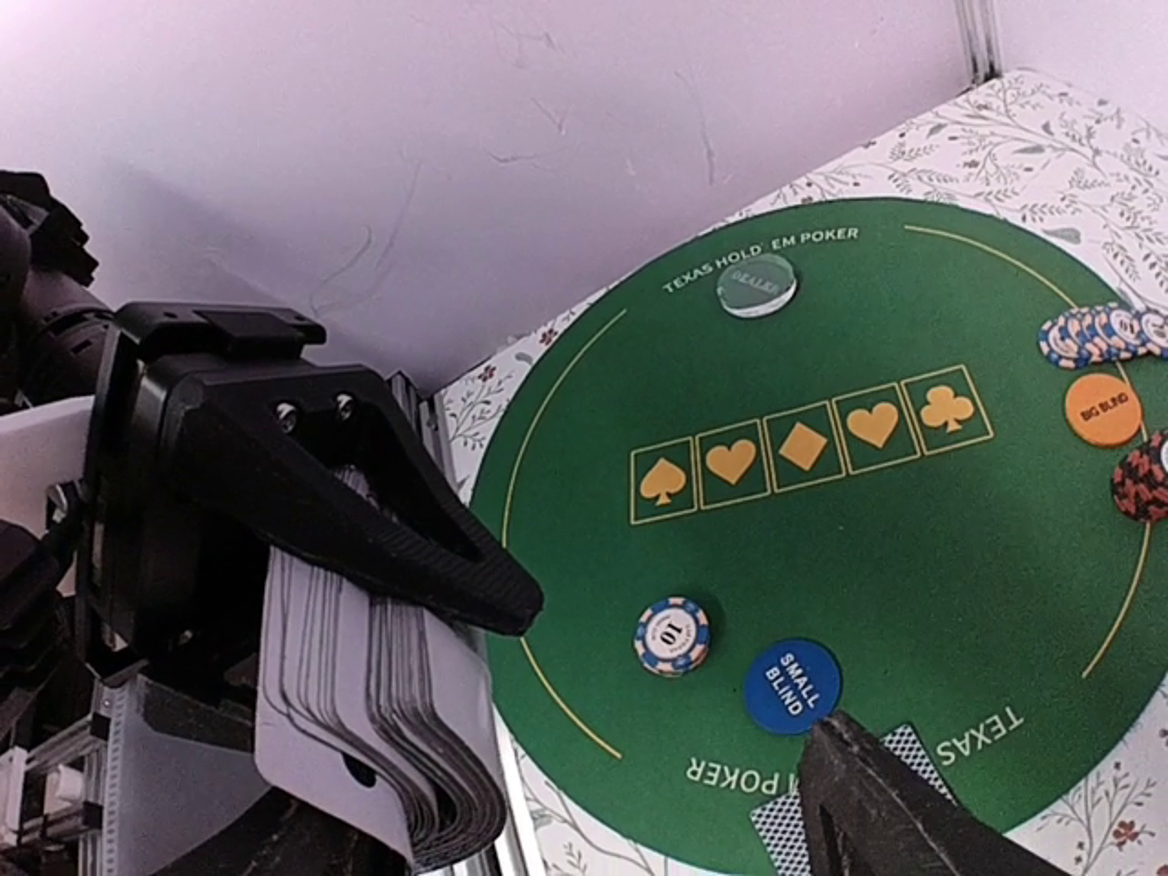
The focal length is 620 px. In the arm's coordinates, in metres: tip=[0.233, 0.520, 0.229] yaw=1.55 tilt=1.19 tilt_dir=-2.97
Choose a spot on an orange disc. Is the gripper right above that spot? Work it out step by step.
Orange disc: at (1105, 409)
Going straight down, the gripper lands at: (795, 817)
Offset right in the image: about 0.222 m
Offset up in the image: about 0.160 m
Image right, in the arm's axes = (cos(yaw), sin(yaw)) = (cos(1.55), sin(1.55)) = (0.021, 1.000)
Image up, in the arm's axes = (-sin(yaw), cos(yaw)) = (-1.000, 0.021)
Move = offset right * image right + offset up * image up = 0.222 * (0.021, 1.000) + 0.160 * (-1.000, 0.021) = (-0.155, 0.225) m
Goal = tip + move = (0.233, 0.520) + (-0.155, 0.225) = (0.078, 0.745) m
Distance to move = sqrt((-0.155)^2 + 0.225^2) = 0.273 m
Lined up (within 0.02 m)? 0.273 >= 0.02, so no
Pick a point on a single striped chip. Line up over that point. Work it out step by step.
Single striped chip: at (672, 637)
Going straight down, the gripper lands at: (795, 817)
Offset right in the image: about -0.048 m
Offset up in the image: about 0.100 m
Image right, in the arm's axes = (cos(yaw), sin(yaw)) = (cos(1.55), sin(1.55)) = (0.021, 1.000)
Image up, in the arm's axes = (-sin(yaw), cos(yaw)) = (-1.000, 0.021)
Move = offset right * image right + offset up * image up = -0.048 * (0.021, 1.000) + 0.100 * (-1.000, 0.021) = (-0.101, -0.046) m
Goal = tip + move = (0.233, 0.520) + (-0.101, -0.046) = (0.132, 0.474) m
Distance to move = sqrt((-0.101)^2 + (-0.046)^2) = 0.111 m
Lined up before moving (within 0.02 m)? 0.111 >= 0.02, so no
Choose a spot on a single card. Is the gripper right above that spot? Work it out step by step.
Single card: at (783, 834)
Going straight down, the gripper lands at: (795, 817)
Offset right in the image: about -0.007 m
Offset up in the image: about -0.007 m
Image right, in the arm's axes = (cos(yaw), sin(yaw)) = (cos(1.55), sin(1.55)) = (0.021, 1.000)
Image up, in the arm's axes = (-sin(yaw), cos(yaw)) = (-1.000, 0.021)
Move = offset right * image right + offset up * image up = -0.007 * (0.021, 1.000) + (-0.007) * (-1.000, 0.021) = (0.007, -0.007) m
Goal = tip + move = (0.233, 0.520) + (0.007, -0.007) = (0.240, 0.513) m
Distance to move = sqrt(0.007^2 + (-0.007)^2) = 0.010 m
Lined up (within 0.02 m)? 0.010 < 0.02, so yes
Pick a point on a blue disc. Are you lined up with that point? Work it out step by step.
Blue disc: at (792, 687)
Going straight down, the gripper lands at: (795, 817)
Offset right in the image: about 0.008 m
Offset up in the image: about 0.065 m
Image right, in the arm's axes = (cos(yaw), sin(yaw)) = (cos(1.55), sin(1.55)) = (0.021, 1.000)
Image up, in the arm's axes = (-sin(yaw), cos(yaw)) = (-1.000, 0.021)
Move = offset right * image right + offset up * image up = 0.008 * (0.021, 1.000) + 0.065 * (-1.000, 0.021) = (-0.065, 0.009) m
Goal = tip + move = (0.233, 0.520) + (-0.065, 0.009) = (0.168, 0.529) m
Distance to move = sqrt((-0.065)^2 + 0.009^2) = 0.066 m
Lined up (within 0.02 m)? 0.066 >= 0.02, so no
